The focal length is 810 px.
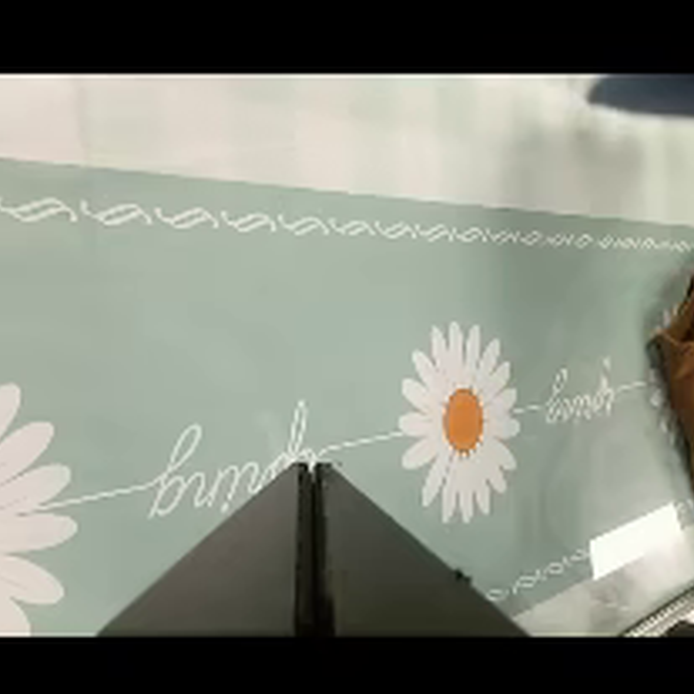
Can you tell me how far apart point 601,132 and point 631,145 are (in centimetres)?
4.9

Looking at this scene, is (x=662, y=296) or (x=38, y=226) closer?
(x=38, y=226)

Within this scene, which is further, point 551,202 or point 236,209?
point 551,202

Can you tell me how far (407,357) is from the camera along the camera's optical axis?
452mm

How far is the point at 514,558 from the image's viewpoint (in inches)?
20.16

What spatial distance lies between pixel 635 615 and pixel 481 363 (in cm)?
27.0

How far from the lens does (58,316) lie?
310mm

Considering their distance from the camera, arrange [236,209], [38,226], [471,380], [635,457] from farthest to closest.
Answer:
[635,457] → [471,380] → [236,209] → [38,226]

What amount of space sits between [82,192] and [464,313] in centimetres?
24.9

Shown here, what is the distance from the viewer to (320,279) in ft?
1.344

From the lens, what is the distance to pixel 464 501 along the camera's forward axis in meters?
0.480

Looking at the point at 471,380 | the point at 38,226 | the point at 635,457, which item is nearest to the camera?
the point at 38,226

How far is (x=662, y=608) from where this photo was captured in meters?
0.651

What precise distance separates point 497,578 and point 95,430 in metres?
0.287

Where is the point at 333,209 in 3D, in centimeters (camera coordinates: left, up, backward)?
(0.7, 7.1, -42.0)

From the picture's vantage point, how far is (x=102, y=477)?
31.7cm

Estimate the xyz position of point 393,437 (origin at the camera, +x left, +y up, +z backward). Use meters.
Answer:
(-0.026, -0.049, -0.440)

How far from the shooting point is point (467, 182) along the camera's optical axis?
0.504m

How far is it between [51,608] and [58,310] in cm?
11.4

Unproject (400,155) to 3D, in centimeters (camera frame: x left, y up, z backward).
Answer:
(-3.0, 10.8, -46.0)

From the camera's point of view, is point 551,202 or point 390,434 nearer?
point 390,434

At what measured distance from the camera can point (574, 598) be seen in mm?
560

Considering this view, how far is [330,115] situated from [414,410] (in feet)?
0.544
